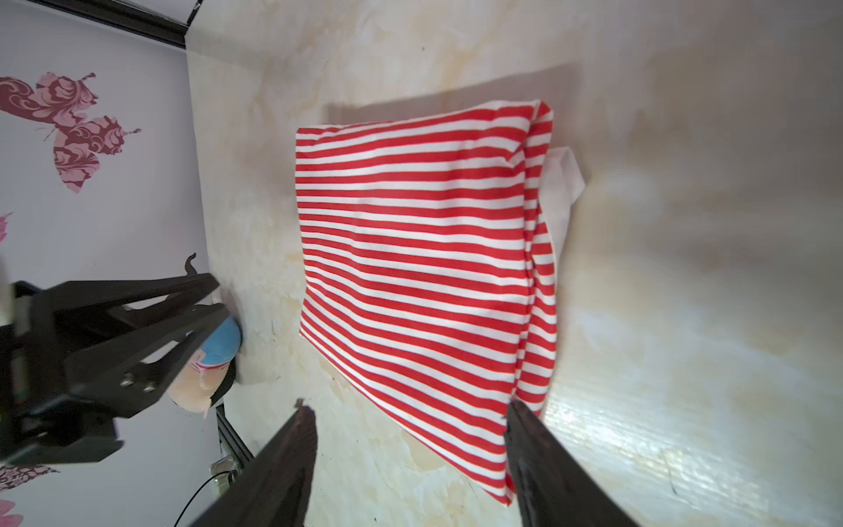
Q: How far ahead along the tool axis is the striped cloth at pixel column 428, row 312 from the TCP in centimeters? Number only.
A: 8.7
Q: teleop check: sideways distance from claw to the striped cloth in centimeters? Number only. Positive means right.
A: 0.9
